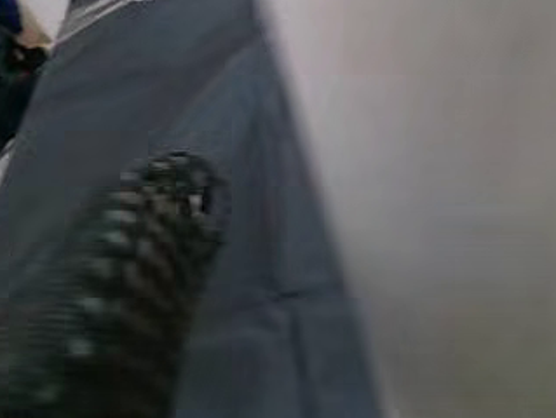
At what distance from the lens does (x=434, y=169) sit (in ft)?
0.191

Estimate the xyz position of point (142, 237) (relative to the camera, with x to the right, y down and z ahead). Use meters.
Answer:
(-0.014, 0.003, 0.077)

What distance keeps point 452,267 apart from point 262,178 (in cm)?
24.6

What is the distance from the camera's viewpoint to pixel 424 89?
0.181 ft

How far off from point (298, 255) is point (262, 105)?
11.0cm

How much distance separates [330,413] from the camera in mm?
215

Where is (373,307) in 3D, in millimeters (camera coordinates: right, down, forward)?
(10, 10, 74)

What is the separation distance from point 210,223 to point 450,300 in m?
0.036

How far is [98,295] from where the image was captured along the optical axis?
69 millimetres

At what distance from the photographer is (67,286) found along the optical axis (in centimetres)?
6.9

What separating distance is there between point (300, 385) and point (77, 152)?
19.6cm

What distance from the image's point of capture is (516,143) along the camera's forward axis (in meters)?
0.055

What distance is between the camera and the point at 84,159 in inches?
14.07

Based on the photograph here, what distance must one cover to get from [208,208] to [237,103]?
0.274 meters

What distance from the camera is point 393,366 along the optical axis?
0.079 m

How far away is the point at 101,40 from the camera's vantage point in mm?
458

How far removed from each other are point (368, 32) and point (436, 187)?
1.4 centimetres

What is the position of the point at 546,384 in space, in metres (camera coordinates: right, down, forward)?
(0.027, 0.017, 0.069)
